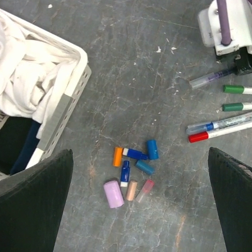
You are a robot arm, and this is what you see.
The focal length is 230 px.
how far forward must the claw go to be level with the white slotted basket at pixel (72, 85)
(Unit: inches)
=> Roughly 6.0 inches.
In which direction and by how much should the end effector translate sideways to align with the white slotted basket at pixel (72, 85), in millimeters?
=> It's 89 millimeters left.
